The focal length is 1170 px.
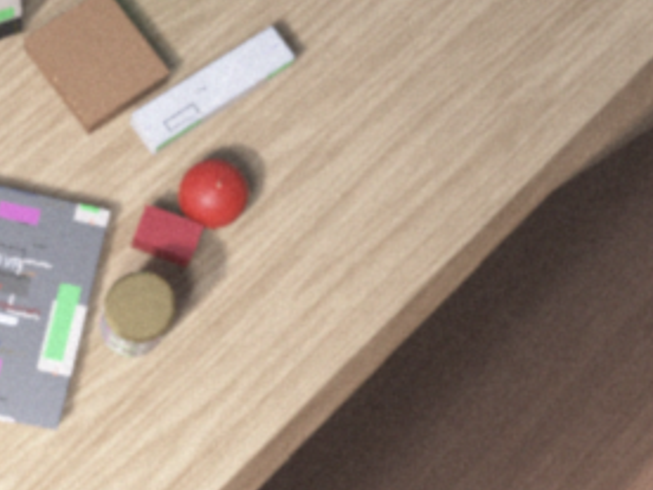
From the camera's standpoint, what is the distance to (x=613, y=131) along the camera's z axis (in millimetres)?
2218

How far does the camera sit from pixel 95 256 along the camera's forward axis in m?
1.16

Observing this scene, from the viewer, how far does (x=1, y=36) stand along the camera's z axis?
3.960ft

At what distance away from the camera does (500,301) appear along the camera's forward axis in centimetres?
154.1

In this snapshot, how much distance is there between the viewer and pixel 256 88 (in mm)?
1260

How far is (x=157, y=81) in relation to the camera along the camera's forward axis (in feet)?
3.96

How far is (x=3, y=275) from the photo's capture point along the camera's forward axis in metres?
1.14

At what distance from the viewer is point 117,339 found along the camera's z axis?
108.5 cm

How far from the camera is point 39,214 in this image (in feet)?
3.80
